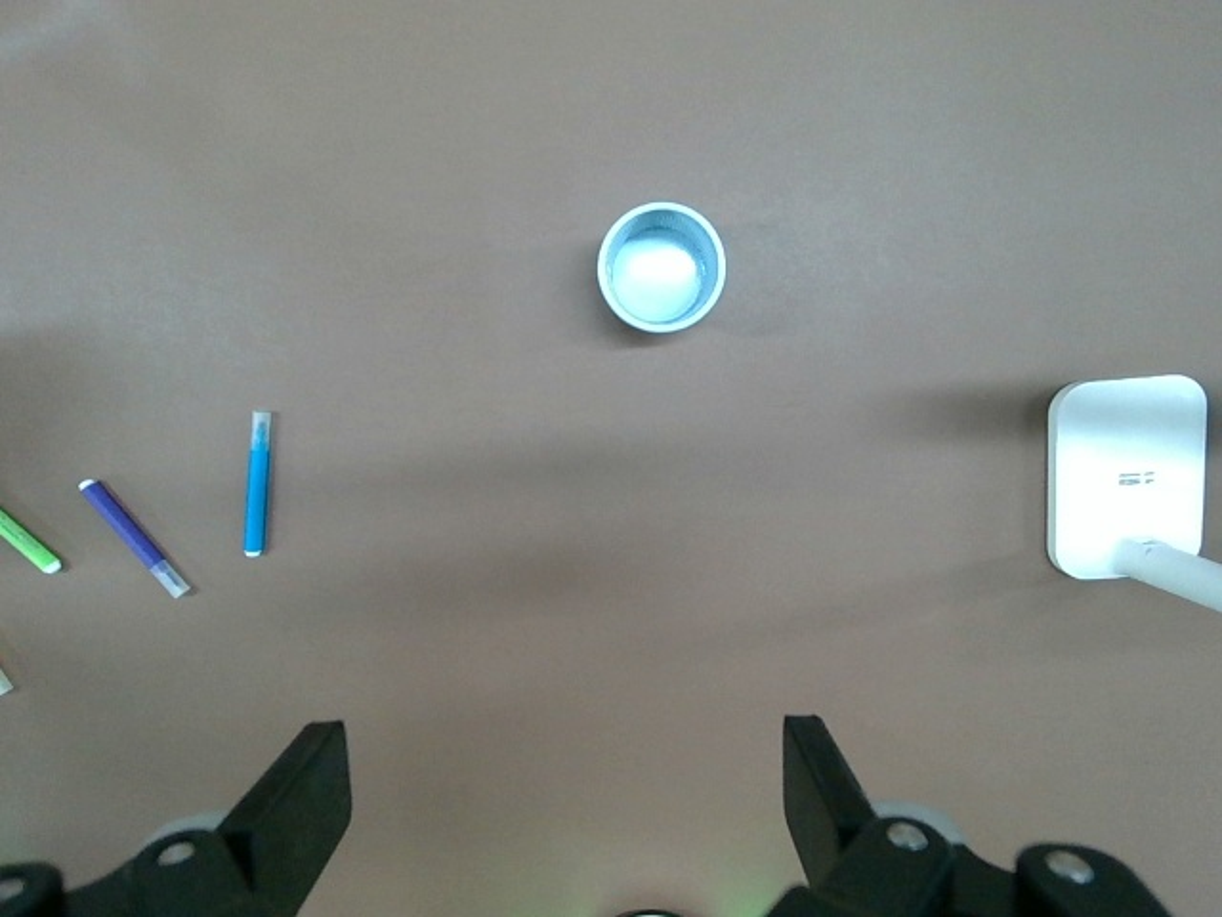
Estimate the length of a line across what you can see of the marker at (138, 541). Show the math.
True size: about 13.3 cm
Opposite edges: (84, 479), (183, 593)
Size in pixels = sqrt((183 - 84)^2 + (593 - 479)^2) = 151 px
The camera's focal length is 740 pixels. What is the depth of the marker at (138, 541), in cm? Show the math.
Depth = focal length * true size / size in pixels = 740 * 13.3 / 151 = 65.2 cm
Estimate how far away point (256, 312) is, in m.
0.633
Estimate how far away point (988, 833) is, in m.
0.685
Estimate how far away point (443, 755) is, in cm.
69.6
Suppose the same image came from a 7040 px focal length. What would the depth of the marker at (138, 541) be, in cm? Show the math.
Depth = focal length * true size / size in pixels = 7040 * 13.3 / 151 = 620.1 cm
